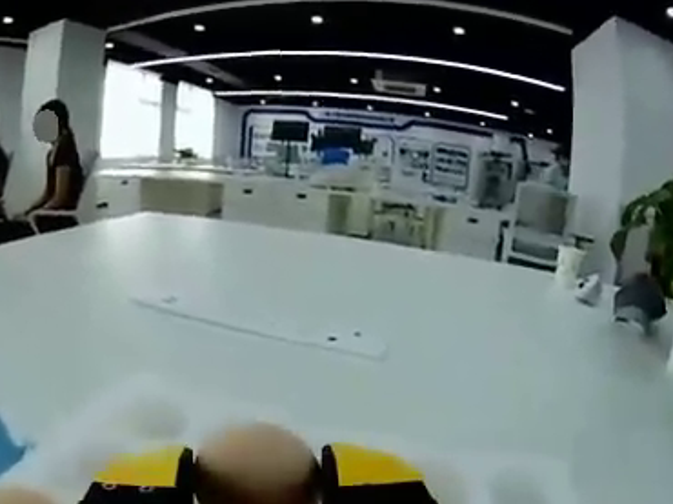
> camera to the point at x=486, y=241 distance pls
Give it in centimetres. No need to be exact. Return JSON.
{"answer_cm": 255}
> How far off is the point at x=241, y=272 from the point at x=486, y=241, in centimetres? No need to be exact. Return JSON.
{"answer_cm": 230}
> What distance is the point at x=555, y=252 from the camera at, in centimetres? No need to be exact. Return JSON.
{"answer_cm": 247}
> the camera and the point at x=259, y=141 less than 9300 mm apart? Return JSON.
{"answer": true}
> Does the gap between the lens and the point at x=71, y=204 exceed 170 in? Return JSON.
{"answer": false}
